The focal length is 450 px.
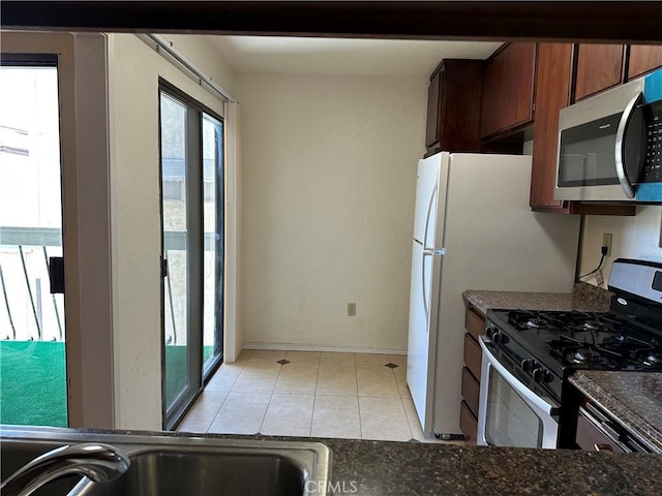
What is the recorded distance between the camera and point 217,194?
3652 millimetres

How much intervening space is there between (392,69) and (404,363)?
8.11 ft

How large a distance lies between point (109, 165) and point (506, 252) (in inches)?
80.9

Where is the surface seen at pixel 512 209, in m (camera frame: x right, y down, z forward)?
(1.02, -0.22, 2.49)

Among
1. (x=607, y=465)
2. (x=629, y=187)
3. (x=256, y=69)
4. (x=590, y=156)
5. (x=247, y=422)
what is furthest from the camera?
(x=256, y=69)

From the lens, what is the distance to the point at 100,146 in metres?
1.75

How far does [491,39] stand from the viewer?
0.76m

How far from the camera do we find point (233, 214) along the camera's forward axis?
367 cm

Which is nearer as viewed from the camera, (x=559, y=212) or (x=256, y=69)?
(x=559, y=212)

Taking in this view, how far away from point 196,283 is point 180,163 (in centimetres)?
83

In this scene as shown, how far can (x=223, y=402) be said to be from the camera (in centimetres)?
310

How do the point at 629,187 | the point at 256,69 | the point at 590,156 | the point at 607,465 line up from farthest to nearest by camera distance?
the point at 256,69 > the point at 590,156 > the point at 629,187 > the point at 607,465

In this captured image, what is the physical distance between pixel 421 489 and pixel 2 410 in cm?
293

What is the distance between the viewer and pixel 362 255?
13.2 ft

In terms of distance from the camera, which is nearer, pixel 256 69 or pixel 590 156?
pixel 590 156

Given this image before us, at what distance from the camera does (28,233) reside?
7.95ft

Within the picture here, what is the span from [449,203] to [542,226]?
0.53m

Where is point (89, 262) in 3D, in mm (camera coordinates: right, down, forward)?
(-968, 60, 1783)

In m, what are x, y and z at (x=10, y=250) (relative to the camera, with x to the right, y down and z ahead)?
(-2.09, 0.02, 2.91)

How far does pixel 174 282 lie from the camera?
9.08ft

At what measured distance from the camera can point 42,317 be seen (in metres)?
3.23

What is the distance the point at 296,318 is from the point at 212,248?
105 centimetres

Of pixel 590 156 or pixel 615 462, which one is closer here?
pixel 615 462
